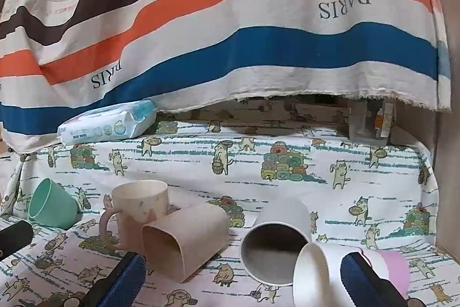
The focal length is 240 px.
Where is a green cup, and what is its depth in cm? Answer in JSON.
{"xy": [52, 207], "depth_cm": 33.5}
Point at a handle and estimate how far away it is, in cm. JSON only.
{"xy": [108, 213], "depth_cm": 25.7}
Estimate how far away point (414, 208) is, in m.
0.375
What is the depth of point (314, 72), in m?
0.346
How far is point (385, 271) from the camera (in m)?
0.175
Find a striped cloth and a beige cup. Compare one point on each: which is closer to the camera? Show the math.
Striped cloth: at (180, 16), depth ≈ 33.5 cm
Beige cup: at (182, 240), depth ≈ 24.3 cm
Depths: 24.3 < 33.5
Closer: beige cup
